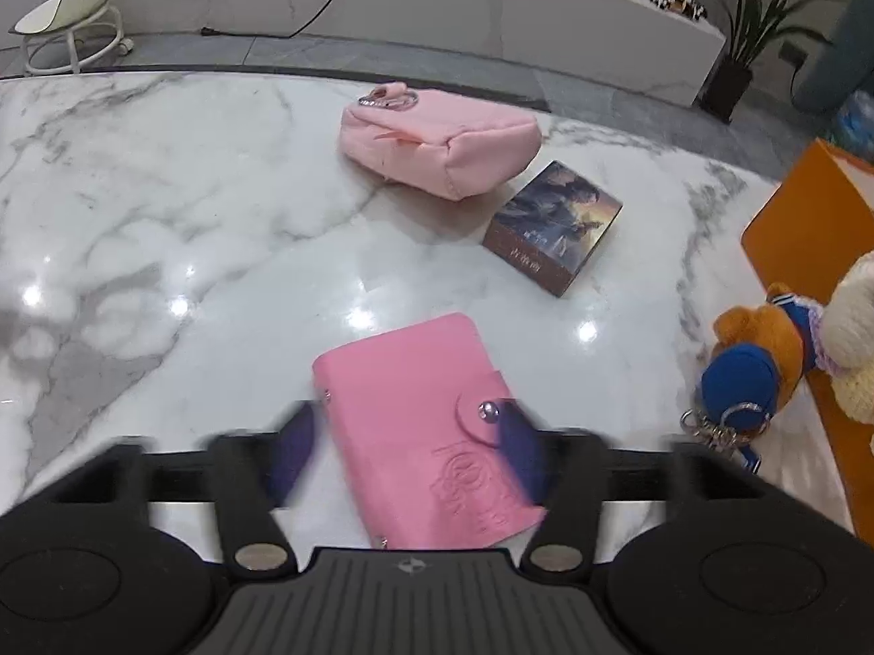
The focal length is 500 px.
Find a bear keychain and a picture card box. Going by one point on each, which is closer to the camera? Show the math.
Bear keychain: pixel (751, 360), depth ≈ 21.2 cm
Picture card box: pixel (553, 226), depth ≈ 28.3 cm
Depths: 21.2 < 28.3
Closer to the camera: bear keychain
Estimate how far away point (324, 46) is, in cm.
122.6
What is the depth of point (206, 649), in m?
0.042
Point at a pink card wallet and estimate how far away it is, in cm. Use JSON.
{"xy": [427, 420], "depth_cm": 20.2}
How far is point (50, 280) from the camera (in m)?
0.228
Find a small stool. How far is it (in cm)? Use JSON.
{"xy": [70, 18], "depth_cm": 86.0}
